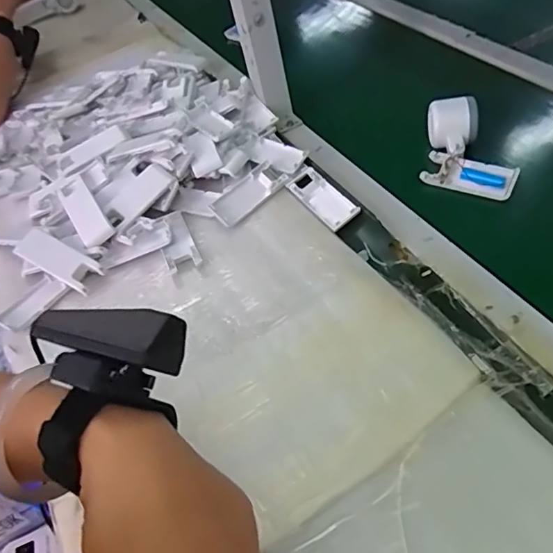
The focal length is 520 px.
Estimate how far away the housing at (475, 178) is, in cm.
60.9
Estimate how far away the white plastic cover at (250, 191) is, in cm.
63.1
